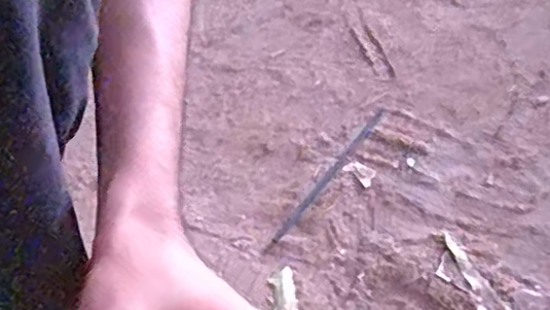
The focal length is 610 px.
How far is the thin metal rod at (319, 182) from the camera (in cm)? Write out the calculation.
Endpoints: (382, 109), (265, 251)
Real size ≈ 19.1 cm
Size in the image = √((382 - 265)² + (251 - 109)²) = 184 px
Depth = focal length × real size / size in the image = 610 × 19.1 / 184 = 63.3 cm
